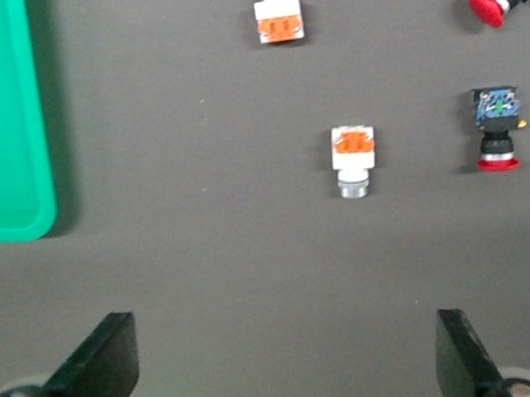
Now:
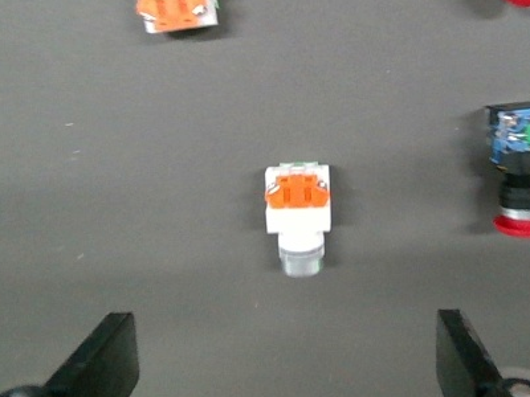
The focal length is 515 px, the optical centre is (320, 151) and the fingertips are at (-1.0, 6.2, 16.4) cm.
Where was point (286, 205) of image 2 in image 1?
[346, 151]
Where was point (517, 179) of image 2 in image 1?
[491, 135]
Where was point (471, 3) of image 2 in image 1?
[461, 24]
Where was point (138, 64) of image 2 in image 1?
[250, 62]
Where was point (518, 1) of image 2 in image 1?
[491, 24]
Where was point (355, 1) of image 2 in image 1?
[389, 23]
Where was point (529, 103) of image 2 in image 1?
[498, 87]
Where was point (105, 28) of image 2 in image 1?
[230, 39]
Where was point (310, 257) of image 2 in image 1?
[359, 185]
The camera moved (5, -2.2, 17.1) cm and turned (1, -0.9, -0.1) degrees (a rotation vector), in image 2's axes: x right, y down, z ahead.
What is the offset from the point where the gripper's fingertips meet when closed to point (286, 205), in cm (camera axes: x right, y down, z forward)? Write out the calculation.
Same point in image 1: (346, 151)
Lens distortion: small
Corrected for the turn = (346, 151) rotated by (-1, 0.9, 0.1) degrees = (354, 160)
Parallax in x = 354 − 286 = 68 px
Pixels from centre = 354 − 320 = 34 px
Depth = (focal length × move right − pixels from centre × move ahead) ÷ parallax = (515 × 5 − 34 × 17.1) ÷ 68 = (2575 − 581.4) ÷ 68 = 1993.6 ÷ 68 = 29.3 cm
Right of the camera = (x − centre x) × depth ÷ focal length = (286 − 320) × 29.3 ÷ 515 = -1.9 cm
Down from the camera = (y − centre y) × depth ÷ focal length = (205 − 151) × 29.3 ÷ 515 = 3.1 cm
Offset = (right, down, depth) − fingertips = (-1.9, 3.1, 29.3) − (-1.0, 6.2, 16.4) = (-0.9, -3.1, 12.9) cm
Would the fingertips close on that exact spot? no
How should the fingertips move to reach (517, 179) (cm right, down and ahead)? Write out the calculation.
Same point in image 1: (491, 135)
Lens distortion: small
Corrected for the turn = (491, 135) rotated by (-1, 0.9, 0.1) degrees = (500, 144)
Parallax in y = 144 − 179 = -35 px
Pixels from centre = 144 − 151 = -7 px
Depth = (focal length × move down − pixels from centre × move ahead) ÷ parallax = (515 × (-2.2) − (-7) × 17.1) ÷ (-35) = (-1133 − (-119.7)) ÷ (-35) = -1013.3 ÷ (-35) = 29.0 cm
Right of the camera = (x − centre x) × depth ÷ focal length = (517 − 320) × 29.0 ÷ 515 = 11.1 cm
Down from the camera = (y − centre y) × depth ÷ focal length = (179 − 151) × 29.0 ÷ 515 = 1.6 cm
Offset = (right, down, depth) − fingertips = (11.1, 1.6, 29.0) − (-1.0, 6.2, 16.4) = (12.1, -4.6, 12.6) cm
Would the fingertips close on that exact spot? no
